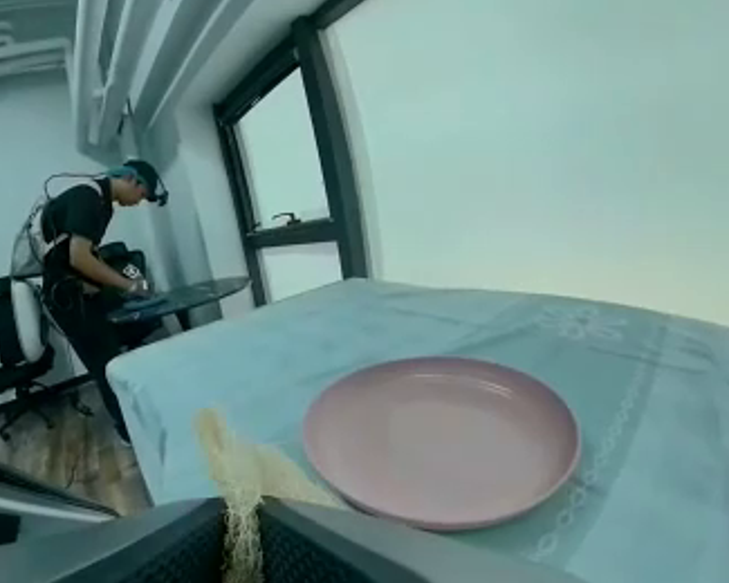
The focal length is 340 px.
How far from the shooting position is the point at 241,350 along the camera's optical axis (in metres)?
0.602

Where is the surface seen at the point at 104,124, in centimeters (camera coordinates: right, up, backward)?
(-179.5, 133.3, -188.0)

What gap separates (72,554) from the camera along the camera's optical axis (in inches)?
1.53

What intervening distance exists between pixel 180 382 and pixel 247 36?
150.9 centimetres

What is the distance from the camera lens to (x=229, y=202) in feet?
6.749

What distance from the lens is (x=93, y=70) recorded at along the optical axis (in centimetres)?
122.9

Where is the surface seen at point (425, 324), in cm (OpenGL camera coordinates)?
(11.3, -5.9, -65.1)

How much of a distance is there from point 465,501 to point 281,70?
5.880 feet

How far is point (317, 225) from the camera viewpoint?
5.478ft

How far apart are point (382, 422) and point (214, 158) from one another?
211.6cm

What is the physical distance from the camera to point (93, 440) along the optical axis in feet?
4.641

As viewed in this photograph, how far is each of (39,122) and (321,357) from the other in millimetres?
3120

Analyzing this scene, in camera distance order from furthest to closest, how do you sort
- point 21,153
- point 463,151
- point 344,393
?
point 21,153, point 463,151, point 344,393

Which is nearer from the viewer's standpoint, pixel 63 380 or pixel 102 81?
pixel 102 81

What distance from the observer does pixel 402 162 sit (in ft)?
4.253

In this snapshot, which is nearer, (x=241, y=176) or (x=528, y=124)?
(x=528, y=124)

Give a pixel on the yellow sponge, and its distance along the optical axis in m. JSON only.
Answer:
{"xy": [238, 501], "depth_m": 0.087}

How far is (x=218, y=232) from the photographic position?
2.014 meters
